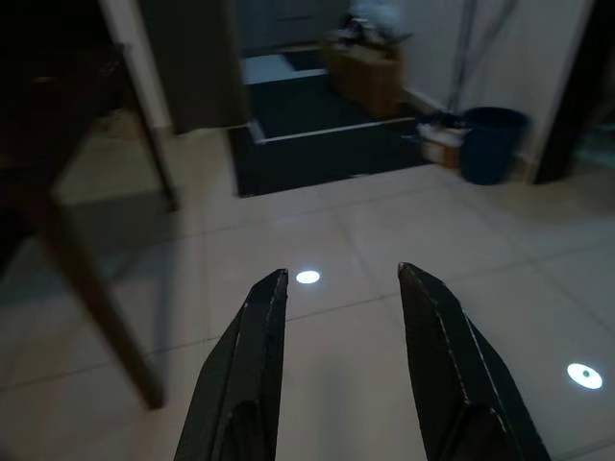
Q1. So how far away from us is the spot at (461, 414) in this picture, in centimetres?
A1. 6.9 cm

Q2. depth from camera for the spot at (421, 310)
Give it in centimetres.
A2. 8.7 cm

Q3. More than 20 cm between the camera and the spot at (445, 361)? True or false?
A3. False

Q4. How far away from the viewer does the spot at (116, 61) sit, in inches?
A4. 46.5 in

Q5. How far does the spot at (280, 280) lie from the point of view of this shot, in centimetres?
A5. 12.6 cm

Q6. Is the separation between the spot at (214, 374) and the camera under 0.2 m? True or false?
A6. True

